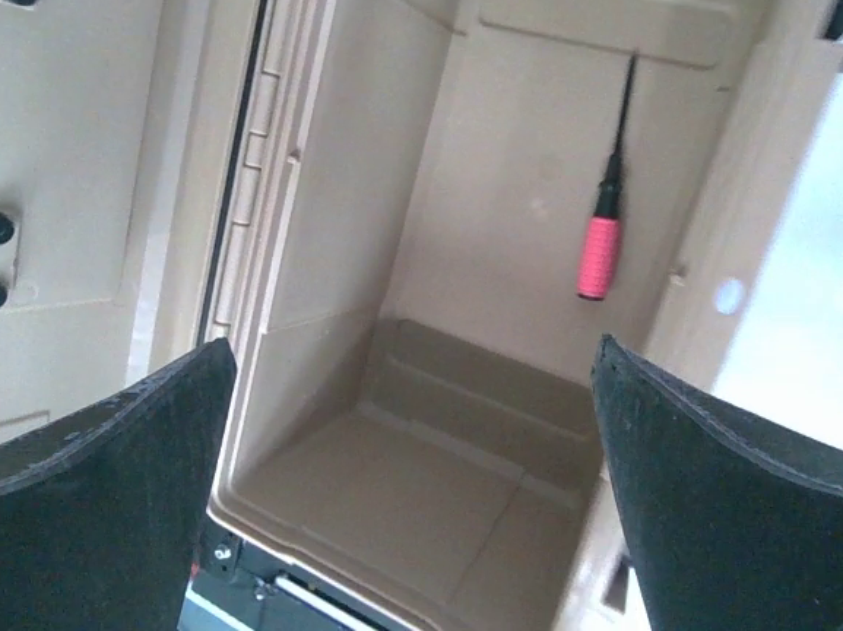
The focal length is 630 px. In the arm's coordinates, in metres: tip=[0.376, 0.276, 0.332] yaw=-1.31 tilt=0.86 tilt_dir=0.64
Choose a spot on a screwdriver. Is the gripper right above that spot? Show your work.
Screwdriver: pixel (605, 232)
Going straight down, the gripper lands at: (595, 260)
Gap right in the picture: about 0.006 m
Gap up in the picture: about 0.019 m
Picture right, in the arm's axes = (cos(yaw), sin(yaw)) = (cos(-1.31), sin(-1.31)) = (0.258, -0.966)
Picture up, in the arm's axes = (-sin(yaw), cos(yaw)) = (0.966, 0.258)
Move = gap right * picture right + gap up * picture up = 0.006 * (0.258, -0.966) + 0.019 * (0.966, 0.258) = (0.020, -0.001) m
New position = tip + move = (0.376, 0.276) + (0.020, -0.001) = (0.396, 0.275) m
Distance to move = sqrt(0.020^2 + (-0.001)^2) = 0.02002 m
Lined up (within 0.02 m)? 0.02002 >= 0.02, so no
